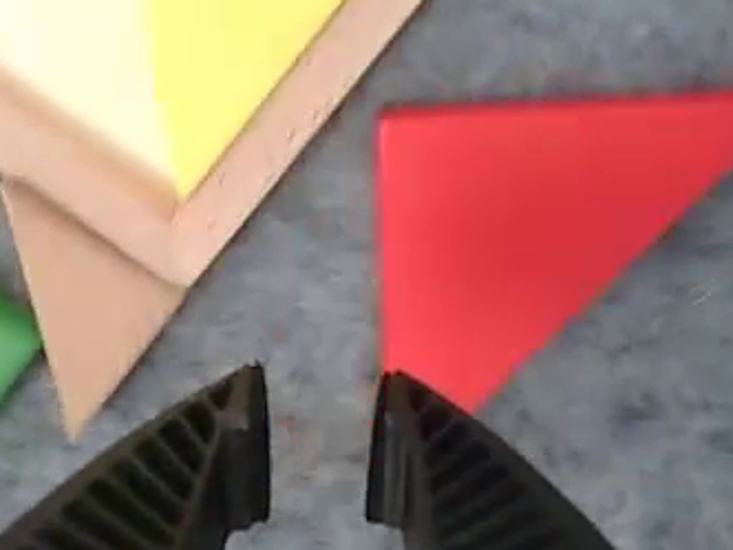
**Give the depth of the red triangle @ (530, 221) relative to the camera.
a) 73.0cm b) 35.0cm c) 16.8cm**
c)

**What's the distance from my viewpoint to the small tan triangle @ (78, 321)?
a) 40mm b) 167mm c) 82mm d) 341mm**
b)

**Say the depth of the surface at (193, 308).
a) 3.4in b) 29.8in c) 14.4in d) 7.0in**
d)

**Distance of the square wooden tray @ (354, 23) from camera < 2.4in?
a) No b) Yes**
a)

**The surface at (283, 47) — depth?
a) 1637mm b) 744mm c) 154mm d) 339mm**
c)

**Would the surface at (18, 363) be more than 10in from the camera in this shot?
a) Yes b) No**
b)

